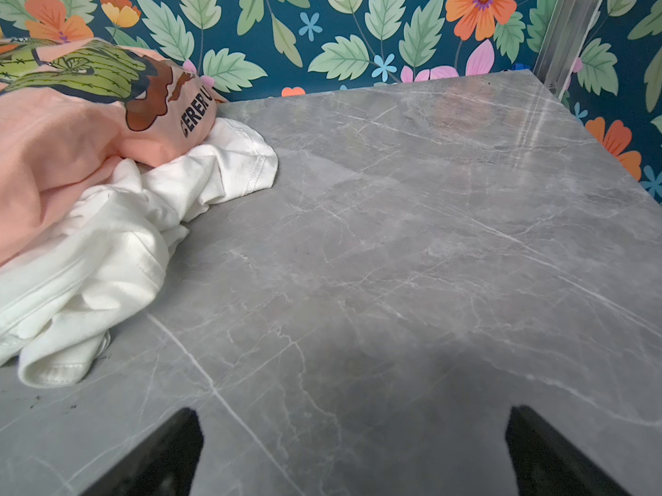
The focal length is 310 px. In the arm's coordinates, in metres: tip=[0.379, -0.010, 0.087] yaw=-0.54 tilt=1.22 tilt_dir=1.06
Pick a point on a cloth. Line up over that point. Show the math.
Cloth: at (42, 309)
Where the gripper would land: (361, 469)
Gap right in the image ≈ -0.171 m
Gap up in the image ≈ 0.066 m
Image right, in the arm's axes = (cos(yaw), sin(yaw)) = (cos(-0.54), sin(-0.54)) = (0.858, -0.514)
Image up, in the arm's axes = (-sin(yaw), cos(yaw)) = (0.514, 0.858)
Move = gap right × image right + gap up × image up = -0.171 × (0.858, -0.514) + 0.066 × (0.514, 0.858) = (-0.113, 0.145) m
Goal = tip + move = (0.379, -0.010) + (-0.113, 0.145) = (0.266, 0.135) m
Length of the move = √((-0.113)² + 0.145²) = 0.184 m
Lined up already (within 0.02 m)? 0.184 ≥ 0.02, so no
